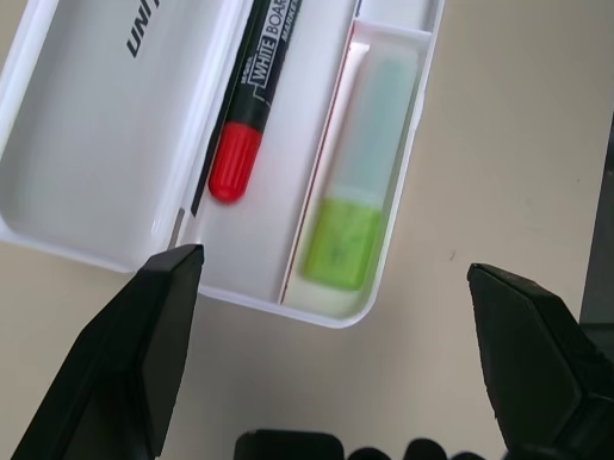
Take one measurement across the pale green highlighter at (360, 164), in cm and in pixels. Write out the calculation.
Actual span ~ 2.5 cm
Opposite edges: (335, 157), (391, 173)
Span in pixels = sqrt((391 - 335)**2 + (173 - 157)**2) = 58 px
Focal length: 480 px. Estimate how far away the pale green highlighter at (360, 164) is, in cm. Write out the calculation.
Depth = focal length * actual span / span in pixels = 480 * 2.5 / 58 = 20.7 cm
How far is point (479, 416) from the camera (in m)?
0.190
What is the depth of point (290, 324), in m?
0.200
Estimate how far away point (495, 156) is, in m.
0.211
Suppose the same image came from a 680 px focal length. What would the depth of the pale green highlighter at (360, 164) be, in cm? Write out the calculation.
Depth = focal length * actual span / span in pixels = 680 * 2.5 / 58 = 29.3 cm
